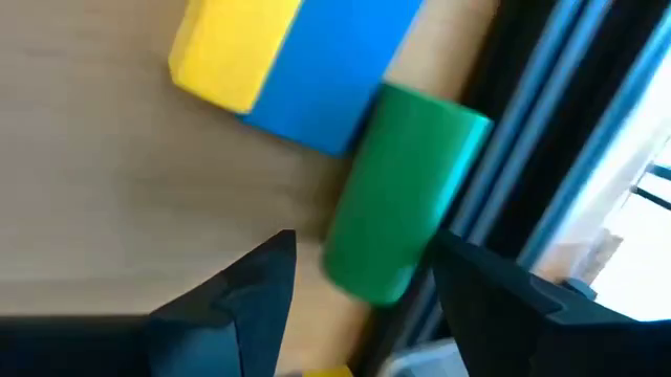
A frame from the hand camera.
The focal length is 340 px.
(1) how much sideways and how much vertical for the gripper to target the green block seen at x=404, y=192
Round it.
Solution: Right: 1 centimetre, up: 2 centimetres
